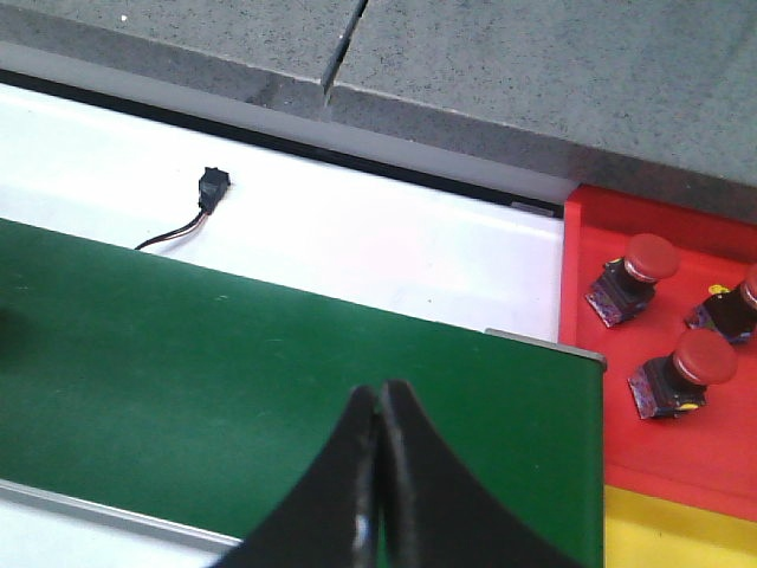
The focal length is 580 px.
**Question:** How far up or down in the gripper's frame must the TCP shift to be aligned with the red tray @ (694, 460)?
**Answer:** The gripper's vertical error to the red tray @ (694, 460), expressed in its own frame, is 19.4 cm down.

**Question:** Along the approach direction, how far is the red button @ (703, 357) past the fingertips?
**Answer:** The forward distance from the fingertips along the approach axis to the red button @ (703, 357) is 22.1 cm.

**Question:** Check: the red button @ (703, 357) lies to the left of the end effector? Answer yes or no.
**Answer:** no

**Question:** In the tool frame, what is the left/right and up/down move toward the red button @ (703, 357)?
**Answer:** In the gripper's frame, pointing the fingers straight at the red button @ (703, 357) calls for a shift of 20.3 cm right and 10.8 cm down.

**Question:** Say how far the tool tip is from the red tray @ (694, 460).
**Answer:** The gap between the jaw tips and the red tray @ (694, 460) is about 37.2 cm.

